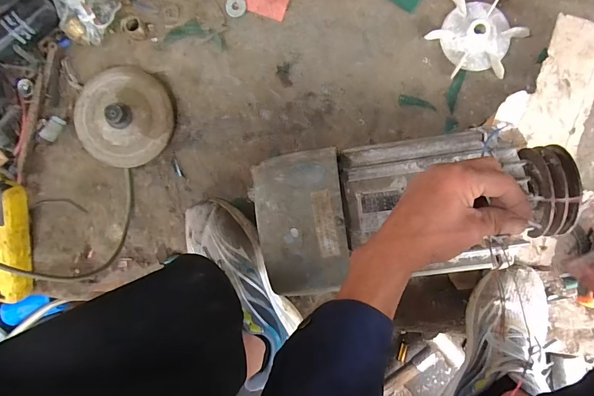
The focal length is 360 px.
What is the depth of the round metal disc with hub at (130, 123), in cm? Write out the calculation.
Edge pixels: (124, 65), (124, 168)
True size ≈ 15.3 cm
Size in the image = 168 - 65 = 103 px
Depth = focal length · true size / size in the image = 360 · 15.3 / 103 = 53.5 cm
